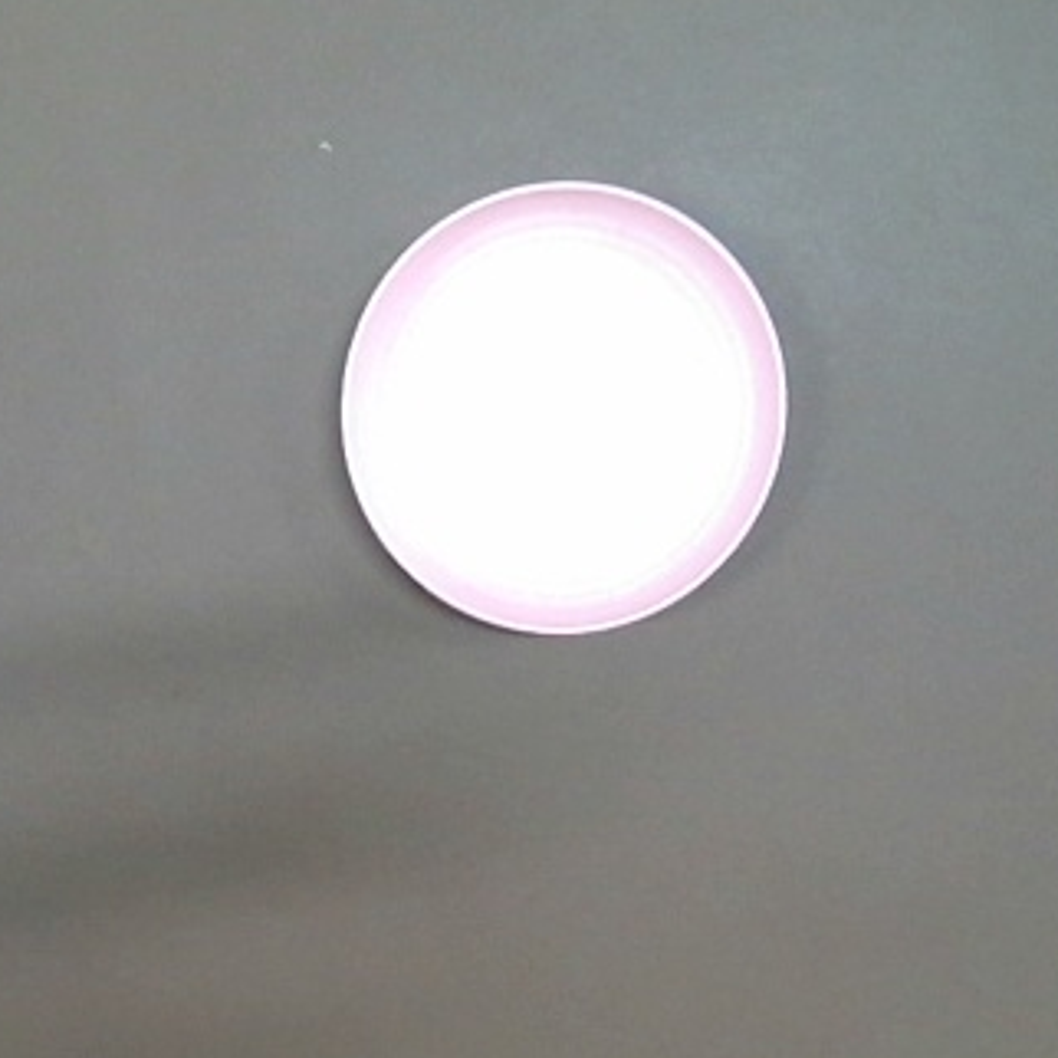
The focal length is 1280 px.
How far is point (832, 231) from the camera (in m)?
0.565
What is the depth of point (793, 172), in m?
0.561
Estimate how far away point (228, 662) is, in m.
0.612
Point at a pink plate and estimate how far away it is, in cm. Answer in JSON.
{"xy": [560, 405], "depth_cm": 57.5}
